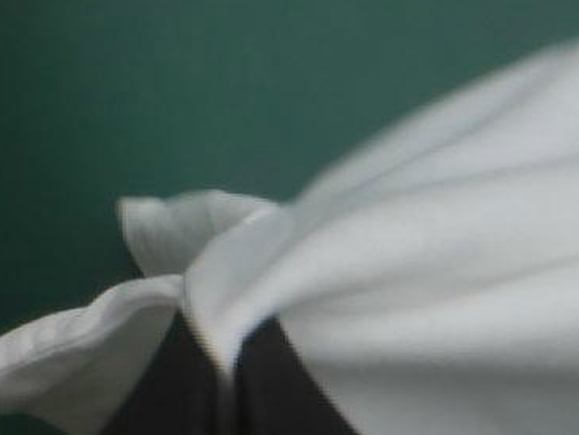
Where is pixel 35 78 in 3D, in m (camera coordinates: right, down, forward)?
(-0.129, -0.071, 0.384)

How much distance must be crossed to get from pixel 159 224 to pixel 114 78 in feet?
0.269

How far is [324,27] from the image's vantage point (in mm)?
403

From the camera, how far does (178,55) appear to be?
0.393 metres

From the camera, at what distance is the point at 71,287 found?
367 millimetres

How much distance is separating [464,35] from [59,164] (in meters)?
0.219

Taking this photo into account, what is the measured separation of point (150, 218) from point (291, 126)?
8.5 centimetres

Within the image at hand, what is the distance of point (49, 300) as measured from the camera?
1.198ft

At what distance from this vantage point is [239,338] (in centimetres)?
10.4

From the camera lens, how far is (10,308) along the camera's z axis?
0.362 metres

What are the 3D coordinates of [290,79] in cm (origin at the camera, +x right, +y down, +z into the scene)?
(0.1, -7.1, 39.6)

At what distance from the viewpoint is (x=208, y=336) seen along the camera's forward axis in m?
0.104

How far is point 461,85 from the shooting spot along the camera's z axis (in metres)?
0.403

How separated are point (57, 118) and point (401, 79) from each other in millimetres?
177

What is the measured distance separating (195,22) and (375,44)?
0.309 feet

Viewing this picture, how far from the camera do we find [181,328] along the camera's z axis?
0.106m

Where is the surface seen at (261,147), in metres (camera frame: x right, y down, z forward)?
(-0.014, -0.035, 0.388)

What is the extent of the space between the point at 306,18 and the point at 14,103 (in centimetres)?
15.6
